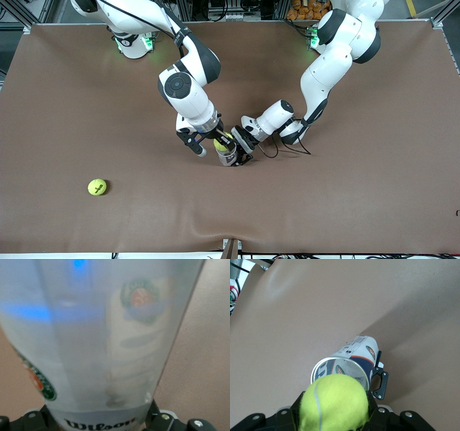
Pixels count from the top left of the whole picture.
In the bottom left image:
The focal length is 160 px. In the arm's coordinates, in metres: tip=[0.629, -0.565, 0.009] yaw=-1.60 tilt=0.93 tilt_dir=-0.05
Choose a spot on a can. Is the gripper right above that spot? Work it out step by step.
Can: pixel (100, 346)
Where the gripper would land: (103, 404)
Error right in the image ≈ 0.002 m
Error up in the image ≈ -0.027 m, ignoring height (the point only appears above the landing spot because of the viewpoint)
Image right, in the arm's axes = (cos(yaw), sin(yaw)) = (cos(-1.60), sin(-1.60)) = (-0.029, -1.000)
Image up, in the arm's axes = (-sin(yaw), cos(yaw)) = (1.000, -0.029)
Move = error right × image right + error up × image up = 0.002 × (-0.029, -1.000) + (-0.027) × (1.000, -0.029) = (-0.027, -0.001) m
New position = tip + move = (0.629, -0.565) + (-0.027, -0.001) = (0.602, -0.566) m
Distance to move = √((-0.027)² + (-0.001)²) = 0.027 m
Lined up (within 0.02 m)? 0.027 ≥ 0.02, so no
